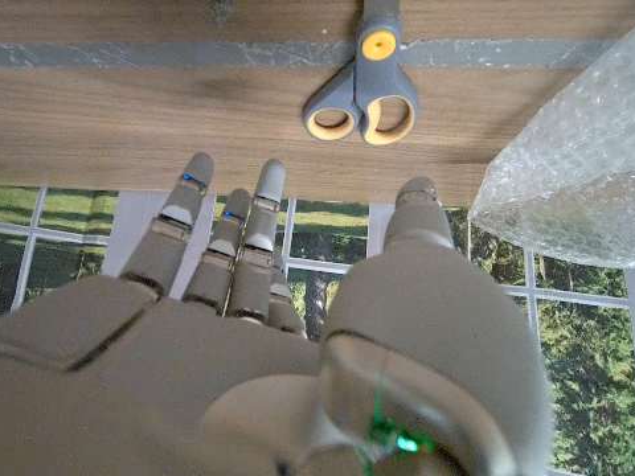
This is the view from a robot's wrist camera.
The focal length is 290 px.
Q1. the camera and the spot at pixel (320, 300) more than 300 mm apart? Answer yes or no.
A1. yes

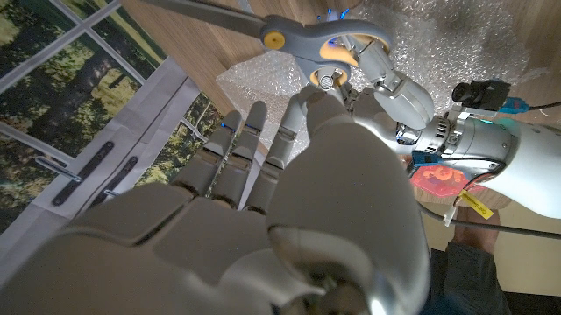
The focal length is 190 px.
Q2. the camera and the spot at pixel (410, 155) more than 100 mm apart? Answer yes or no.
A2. yes

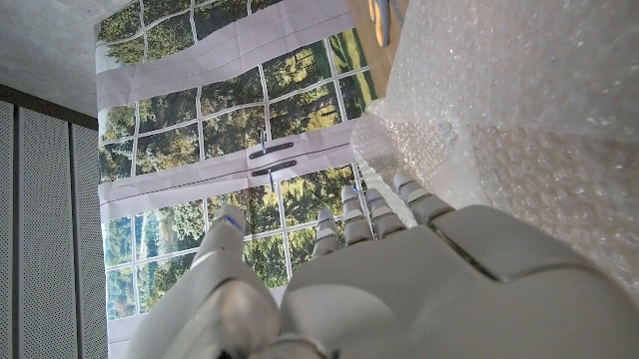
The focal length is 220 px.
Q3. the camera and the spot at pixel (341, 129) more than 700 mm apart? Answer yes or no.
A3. no

